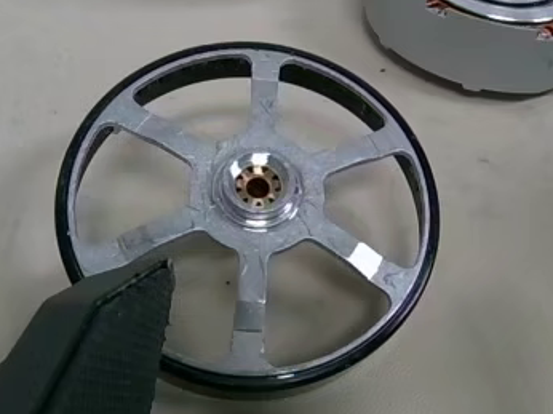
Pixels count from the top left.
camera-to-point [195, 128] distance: 180 millimeters
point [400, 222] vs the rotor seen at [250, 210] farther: Point [400, 222]
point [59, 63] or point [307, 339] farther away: Point [59, 63]
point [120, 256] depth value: 129 millimeters
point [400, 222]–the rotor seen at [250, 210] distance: 50 millimeters
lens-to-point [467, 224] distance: 163 millimeters
